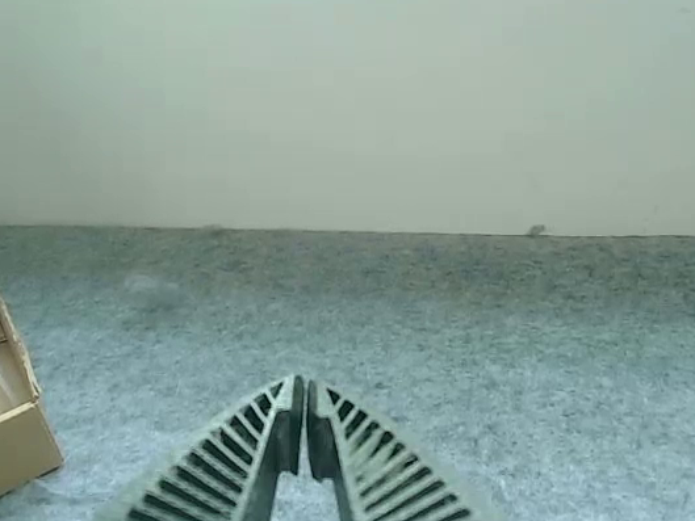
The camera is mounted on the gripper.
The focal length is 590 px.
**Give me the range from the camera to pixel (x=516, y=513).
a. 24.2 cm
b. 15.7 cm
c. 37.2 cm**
a. 24.2 cm

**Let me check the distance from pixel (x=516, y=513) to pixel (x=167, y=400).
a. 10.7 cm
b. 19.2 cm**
b. 19.2 cm

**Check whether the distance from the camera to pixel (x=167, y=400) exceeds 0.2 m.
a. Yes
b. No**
a. Yes

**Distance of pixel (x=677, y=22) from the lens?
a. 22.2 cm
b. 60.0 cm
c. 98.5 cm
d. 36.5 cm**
d. 36.5 cm

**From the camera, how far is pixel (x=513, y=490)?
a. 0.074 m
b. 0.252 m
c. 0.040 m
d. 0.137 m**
b. 0.252 m

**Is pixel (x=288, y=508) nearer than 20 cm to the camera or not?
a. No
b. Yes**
a. No

